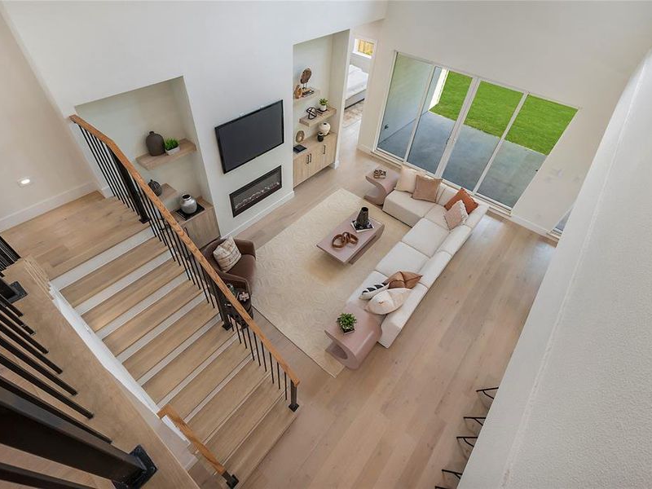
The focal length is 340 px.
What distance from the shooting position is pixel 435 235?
5.51 m

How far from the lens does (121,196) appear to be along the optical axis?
3522 millimetres

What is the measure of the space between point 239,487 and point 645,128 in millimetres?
4223

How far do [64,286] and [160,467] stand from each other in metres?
2.19

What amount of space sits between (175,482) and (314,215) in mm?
4915

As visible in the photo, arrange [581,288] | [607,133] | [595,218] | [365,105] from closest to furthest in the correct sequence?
1. [581,288]
2. [595,218]
3. [607,133]
4. [365,105]

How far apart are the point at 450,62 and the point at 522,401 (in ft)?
18.9

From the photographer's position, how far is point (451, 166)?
7167 mm

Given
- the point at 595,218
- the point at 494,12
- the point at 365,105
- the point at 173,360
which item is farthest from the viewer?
the point at 365,105

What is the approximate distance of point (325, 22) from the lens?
4733mm

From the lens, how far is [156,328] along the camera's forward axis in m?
3.13

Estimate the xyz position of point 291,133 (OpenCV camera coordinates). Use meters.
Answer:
(-0.56, -1.81, 5.49)

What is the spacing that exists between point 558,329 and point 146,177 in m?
4.55

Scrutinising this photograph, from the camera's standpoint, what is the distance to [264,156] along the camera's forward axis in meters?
5.31

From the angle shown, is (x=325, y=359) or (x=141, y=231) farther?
(x=325, y=359)

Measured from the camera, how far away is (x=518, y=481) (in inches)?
36.2

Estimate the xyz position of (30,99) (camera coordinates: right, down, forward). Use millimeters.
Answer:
(-2697, -1329, 3081)

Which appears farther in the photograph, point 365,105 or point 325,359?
point 365,105

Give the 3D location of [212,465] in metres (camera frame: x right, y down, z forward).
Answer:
(-1.08, 2.10, 3.20)

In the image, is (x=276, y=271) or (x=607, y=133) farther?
(x=276, y=271)

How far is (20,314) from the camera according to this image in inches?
77.0

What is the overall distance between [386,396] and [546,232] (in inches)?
167

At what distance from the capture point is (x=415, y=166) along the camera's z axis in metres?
7.26
